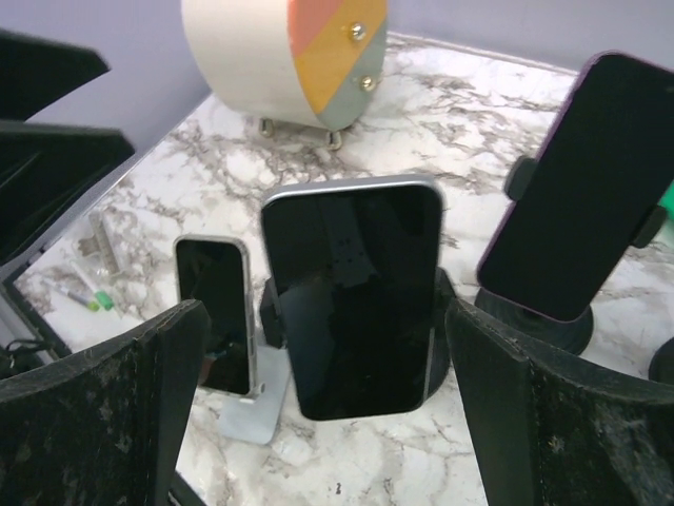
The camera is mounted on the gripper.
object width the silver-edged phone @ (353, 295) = 75 millimetres.
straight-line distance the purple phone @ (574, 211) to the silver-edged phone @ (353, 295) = 147 millimetres.
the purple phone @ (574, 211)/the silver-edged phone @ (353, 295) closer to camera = The silver-edged phone.
